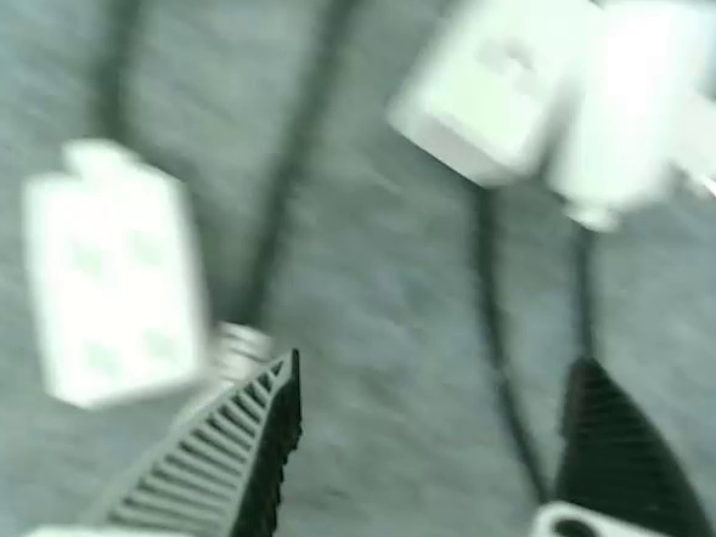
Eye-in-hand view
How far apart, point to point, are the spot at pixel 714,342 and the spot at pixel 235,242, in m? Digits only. 0.154
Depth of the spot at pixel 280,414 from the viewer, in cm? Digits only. 10.9
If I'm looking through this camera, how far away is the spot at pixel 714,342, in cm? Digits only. 17.8
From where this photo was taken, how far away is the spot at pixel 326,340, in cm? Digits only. 15.1
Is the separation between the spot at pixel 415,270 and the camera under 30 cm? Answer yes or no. Yes.
